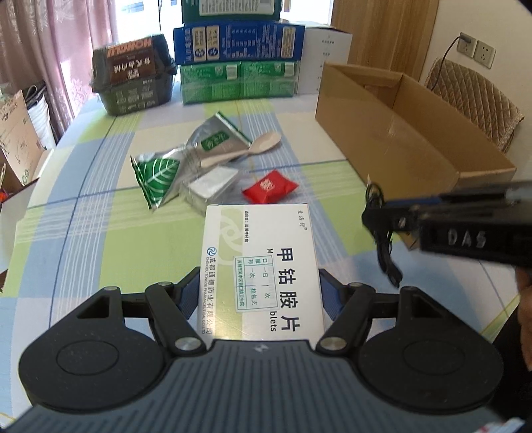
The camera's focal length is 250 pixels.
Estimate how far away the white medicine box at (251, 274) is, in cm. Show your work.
Real size ~ 6.6 cm
Edges: (200, 274), (318, 275)
Size in pixels = sqrt((318 - 200)**2 + (275 - 274)**2) = 118 px
Depth = focal length * real size / size in pixels = 250 * 6.6 / 118 = 14.0 cm
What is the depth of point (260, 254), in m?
0.142
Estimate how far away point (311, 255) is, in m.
0.142
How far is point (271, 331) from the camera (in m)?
0.117
